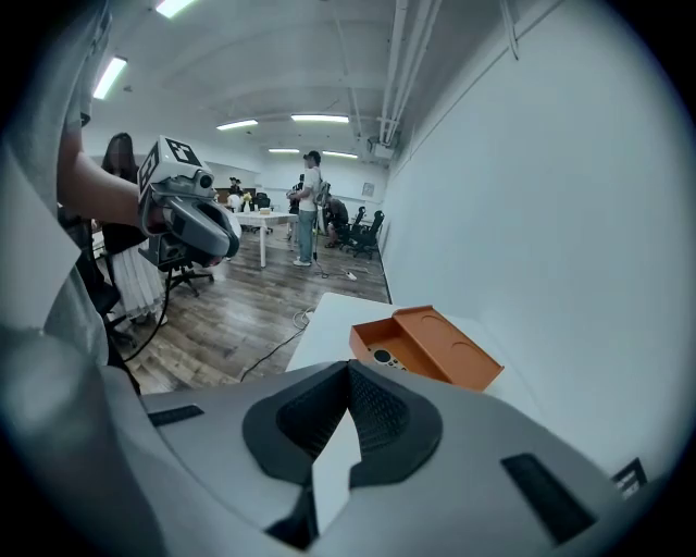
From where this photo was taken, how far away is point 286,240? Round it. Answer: Around 3.92 meters.
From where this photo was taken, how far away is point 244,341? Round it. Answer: Around 1.14 meters.
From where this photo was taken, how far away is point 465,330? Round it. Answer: Around 0.48 meters.
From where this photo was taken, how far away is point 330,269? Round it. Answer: Around 2.79 meters.
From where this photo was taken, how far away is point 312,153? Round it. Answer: Around 2.08 meters.
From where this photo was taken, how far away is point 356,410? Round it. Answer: Around 0.09 meters.
